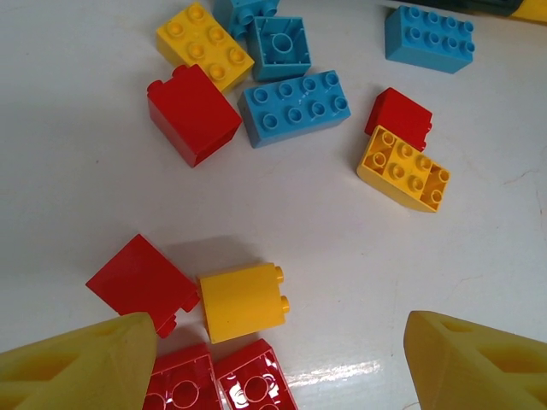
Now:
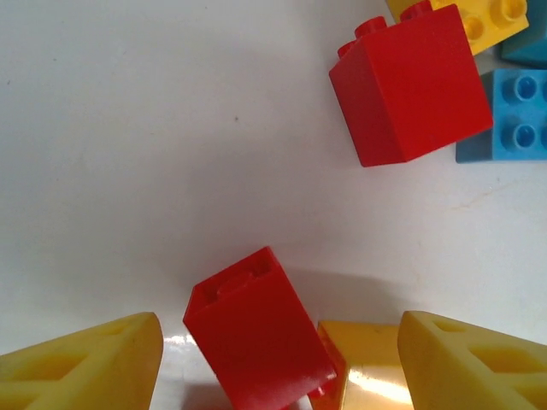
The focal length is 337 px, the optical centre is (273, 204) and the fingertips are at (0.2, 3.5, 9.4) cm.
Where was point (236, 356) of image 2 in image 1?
[126, 296]
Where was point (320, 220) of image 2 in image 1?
[175, 209]
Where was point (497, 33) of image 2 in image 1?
[237, 70]
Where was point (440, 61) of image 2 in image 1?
[198, 95]
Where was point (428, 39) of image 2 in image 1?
[188, 85]
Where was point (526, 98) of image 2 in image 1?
[263, 101]
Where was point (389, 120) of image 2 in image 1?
[180, 134]
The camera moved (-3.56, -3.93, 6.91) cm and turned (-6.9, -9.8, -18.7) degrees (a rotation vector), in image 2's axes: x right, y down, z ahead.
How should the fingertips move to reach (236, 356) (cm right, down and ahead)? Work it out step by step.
In image 1: (126, 296)
Lens distortion: small
Without the rotation = (126, 296) rotated by (6.9, 9.8, 18.7) degrees = (178, 211)
Disparity in y = 211 - 356 = -145 px
Pixels from centre = 211 - 204 = 7 px
Depth = (focal length · move down - pixels from centre · move ahead) / disparity = (337 · (-3.93) - 7 · 6.91) / (-145) = (-1324.41 - 48.37) / (-145) = -1372.78 / (-145) = 9.5 cm
Right of the camera = (x - centre x) · depth / focal length = (236 - 273) · 9.5 / 337 = -1.0 cm
Down from the camera = (y - centre y) · depth / focal length = (356 - 204) · 9.5 / 337 = 4.3 cm
From the fingertips = (right, down, depth) - fingertips = (-1.0, 4.3, 9.5) - (0.2, 3.5, 9.4) = (-1.2, 0.8, 0.1) cm
Between the fingers? yes
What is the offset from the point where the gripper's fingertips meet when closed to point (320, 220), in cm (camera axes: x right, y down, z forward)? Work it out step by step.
In image 1: (175, 209)
Lens distortion: small
Without the rotation = (175, 209) rotated by (6.9, 9.8, 18.7) degrees = (243, 148)
Disparity in x = 243 - 320 = -77 px
Pixels from centre = 243 - 273 = -30 px
Depth = (focal length · move right - pixels from centre · move ahead) / disparity = (337 · (-3.56) - (-30) · 6.91) / (-77) = (-1199.72 - (-207.3)) / (-77) = -992.42 / (-77) = 12.9 cm
Right of the camera = (x - centre x) · depth / focal length = (320 - 273) · 12.9 / 337 = 1.8 cm
Down from the camera = (y - centre y) · depth / focal length = (220 - 204) · 12.9 / 337 = 0.6 cm
From the fingertips = (right, down, depth) - fingertips = (1.8, 0.6, 12.9) - (0.2, 3.5, 9.4) = (1.6, -2.9, 3.5) cm
Between the fingers? no
